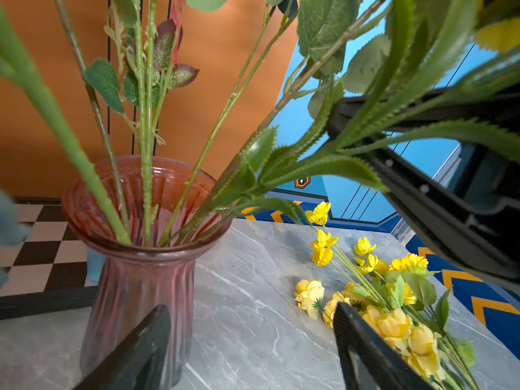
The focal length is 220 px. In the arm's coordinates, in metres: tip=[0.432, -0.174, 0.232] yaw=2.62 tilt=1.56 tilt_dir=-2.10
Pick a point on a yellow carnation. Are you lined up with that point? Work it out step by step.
Yellow carnation: pixel (311, 291)
Where the gripper would land if it went straight down: below the picture
Offset right in the picture ~ 0.160 m
Offset up in the picture ~ 0.182 m
Picture right, in the arm's axes = (cos(yaw), sin(yaw)) = (cos(2.62), sin(2.62)) = (-0.867, 0.498)
Picture up, in the arm's axes = (-sin(yaw), cos(yaw)) = (-0.498, -0.867)
Move = offset right * picture right + offset up * picture up = 0.160 * (-0.867, 0.498) + 0.182 * (-0.498, -0.867) = (-0.229, -0.078) m
New position = tip + move = (0.432, -0.174) + (-0.229, -0.078) = (0.203, -0.252) m
Distance to move = sqrt((-0.229)**2 + (-0.078)**2) = 0.242 m
Lined up (within 0.02 m)? 0.242 >= 0.02, so no
